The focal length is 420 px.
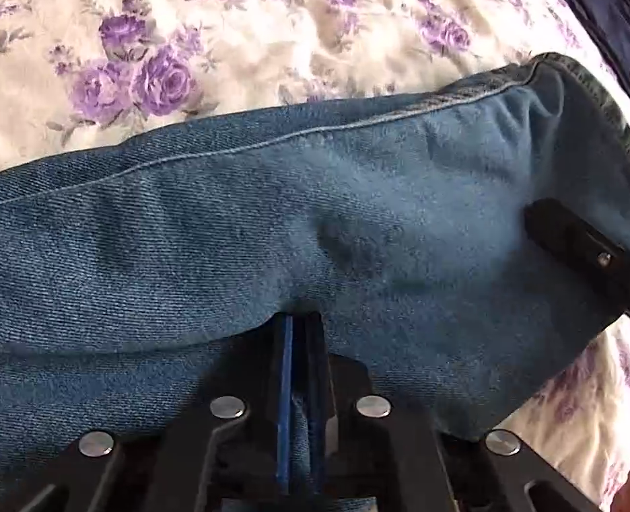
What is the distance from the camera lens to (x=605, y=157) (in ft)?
0.499

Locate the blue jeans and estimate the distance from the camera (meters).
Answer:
(160, 268), 0.087 meters

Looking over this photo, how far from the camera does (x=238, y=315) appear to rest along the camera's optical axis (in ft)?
0.324

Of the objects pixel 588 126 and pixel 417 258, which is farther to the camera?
pixel 588 126

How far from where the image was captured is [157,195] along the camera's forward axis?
8.6 cm

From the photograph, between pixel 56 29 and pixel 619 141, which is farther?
pixel 619 141

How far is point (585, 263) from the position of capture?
134mm

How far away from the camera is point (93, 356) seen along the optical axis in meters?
0.087

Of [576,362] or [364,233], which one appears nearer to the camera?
[364,233]

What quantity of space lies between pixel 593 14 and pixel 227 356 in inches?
17.54

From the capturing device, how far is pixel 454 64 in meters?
0.182

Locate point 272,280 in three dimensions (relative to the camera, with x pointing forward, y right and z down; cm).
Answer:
(10.3, -1.0, 0.6)

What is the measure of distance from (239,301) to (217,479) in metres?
0.045

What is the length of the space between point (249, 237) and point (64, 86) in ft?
0.257

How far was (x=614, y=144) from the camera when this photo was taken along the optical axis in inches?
5.86

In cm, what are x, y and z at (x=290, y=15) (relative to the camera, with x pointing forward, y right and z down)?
(14.6, -0.9, -9.6)

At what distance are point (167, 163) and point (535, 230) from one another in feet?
0.441

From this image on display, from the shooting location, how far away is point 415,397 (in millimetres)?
118
